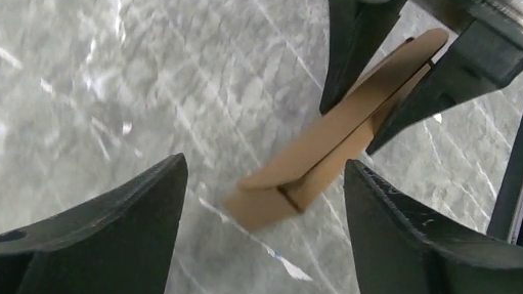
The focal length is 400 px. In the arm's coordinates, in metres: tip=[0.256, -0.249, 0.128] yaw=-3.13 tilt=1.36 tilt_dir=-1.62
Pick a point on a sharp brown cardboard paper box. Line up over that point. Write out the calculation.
Sharp brown cardboard paper box: pixel (279, 192)
Spot straight below the gripper: (222, 230)
Offset right in the image ≈ 0.014 m
Offset up in the image ≈ 0.001 m
Image right, in the arm's axes = (cos(yaw), sin(yaw)) = (cos(-3.13), sin(-3.13)) = (-1.000, -0.012)
Image up, in the arm's axes = (-sin(yaw), cos(yaw)) = (0.012, -1.000)
Move = offset right * image right + offset up * image up = 0.014 * (-1.000, -0.012) + 0.001 * (0.012, -1.000) = (-0.014, -0.001) m
Goal = tip + move = (0.256, -0.249) + (-0.014, -0.001) = (0.242, -0.250) m
Length of the move = sqrt((-0.014)^2 + (-0.001)^2) = 0.014 m
Already lined up (within 0.02 m)? 0.014 < 0.02, so yes
